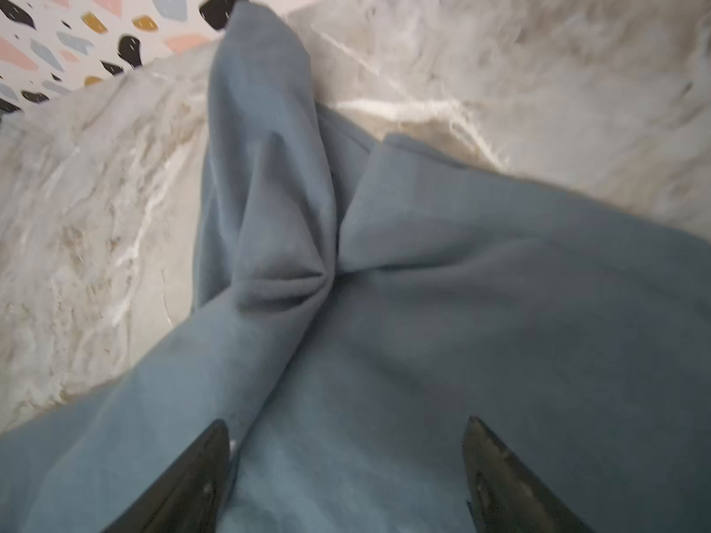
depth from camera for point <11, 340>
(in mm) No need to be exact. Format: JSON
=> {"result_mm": 261}
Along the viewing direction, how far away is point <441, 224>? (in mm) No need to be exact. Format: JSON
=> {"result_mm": 139}
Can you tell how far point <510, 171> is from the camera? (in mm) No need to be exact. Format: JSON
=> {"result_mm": 134}
